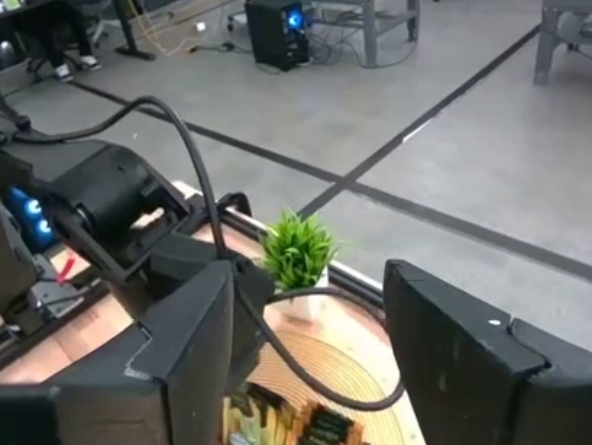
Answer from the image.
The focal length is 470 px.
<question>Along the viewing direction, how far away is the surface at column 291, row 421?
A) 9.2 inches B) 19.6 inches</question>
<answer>B</answer>
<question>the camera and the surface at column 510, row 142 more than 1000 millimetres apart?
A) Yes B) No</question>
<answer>A</answer>
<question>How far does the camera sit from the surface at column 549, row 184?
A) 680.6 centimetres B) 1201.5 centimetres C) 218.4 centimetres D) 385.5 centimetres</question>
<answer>C</answer>
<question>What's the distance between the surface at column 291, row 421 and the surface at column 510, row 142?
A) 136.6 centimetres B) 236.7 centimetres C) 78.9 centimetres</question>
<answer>B</answer>
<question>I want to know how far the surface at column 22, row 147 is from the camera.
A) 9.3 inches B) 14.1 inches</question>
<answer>B</answer>
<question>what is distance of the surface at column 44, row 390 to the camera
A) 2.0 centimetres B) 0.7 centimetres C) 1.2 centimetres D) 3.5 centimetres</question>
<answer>D</answer>
